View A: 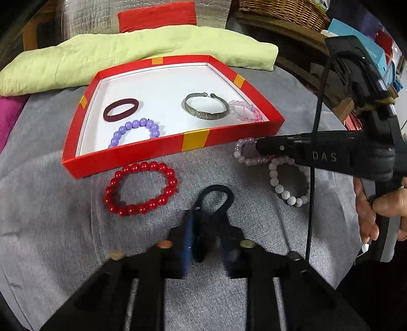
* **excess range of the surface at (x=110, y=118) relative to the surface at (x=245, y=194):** 1.0in
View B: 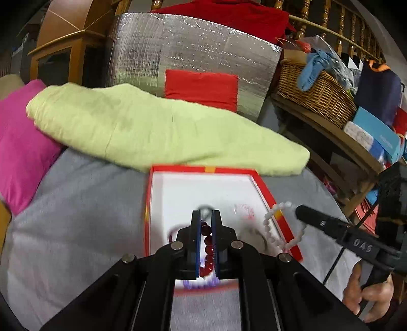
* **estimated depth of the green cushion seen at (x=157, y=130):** 13.9in
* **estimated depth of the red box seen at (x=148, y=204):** 10.7in
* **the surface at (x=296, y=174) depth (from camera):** 20.4in
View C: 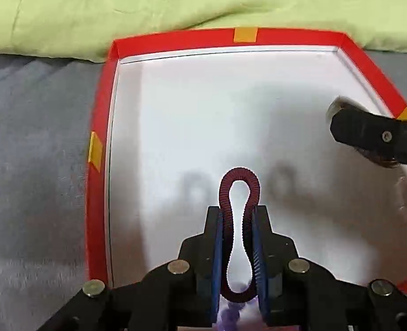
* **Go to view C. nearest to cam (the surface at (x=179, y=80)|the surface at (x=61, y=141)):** the surface at (x=61, y=141)
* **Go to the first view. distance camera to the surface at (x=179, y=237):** 3.4in
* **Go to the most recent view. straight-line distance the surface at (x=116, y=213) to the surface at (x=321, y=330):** 5.7in
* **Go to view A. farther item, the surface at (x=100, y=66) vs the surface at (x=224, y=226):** the surface at (x=100, y=66)
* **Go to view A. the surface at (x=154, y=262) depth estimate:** 2.6in
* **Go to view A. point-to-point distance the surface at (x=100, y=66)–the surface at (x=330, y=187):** 19.0in
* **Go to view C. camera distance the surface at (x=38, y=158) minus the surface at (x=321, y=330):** 5.8in
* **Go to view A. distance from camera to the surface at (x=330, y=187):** 6.7in
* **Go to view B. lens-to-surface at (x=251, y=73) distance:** 30.2in
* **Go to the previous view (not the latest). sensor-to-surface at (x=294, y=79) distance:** 22.6in
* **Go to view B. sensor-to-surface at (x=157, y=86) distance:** 30.3in
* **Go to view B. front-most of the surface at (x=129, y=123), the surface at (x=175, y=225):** the surface at (x=175, y=225)
